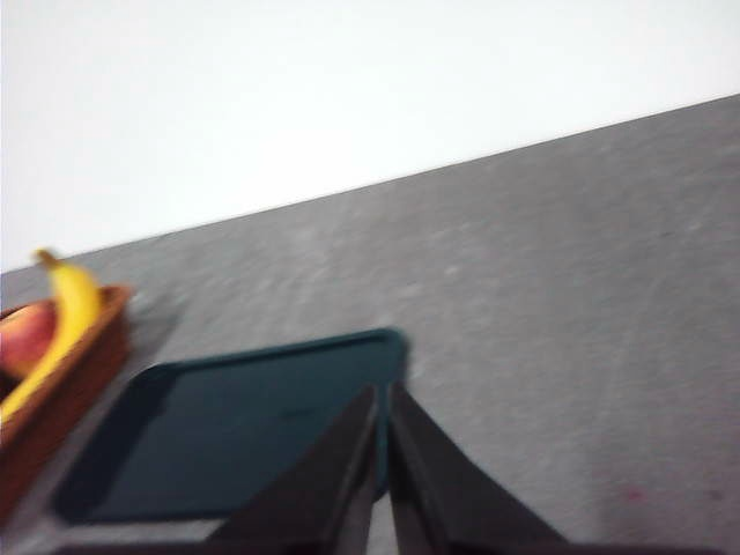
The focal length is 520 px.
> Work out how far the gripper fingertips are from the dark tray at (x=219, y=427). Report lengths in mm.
around 323 mm
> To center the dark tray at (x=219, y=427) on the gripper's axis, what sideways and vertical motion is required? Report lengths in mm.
left 125 mm, down 185 mm
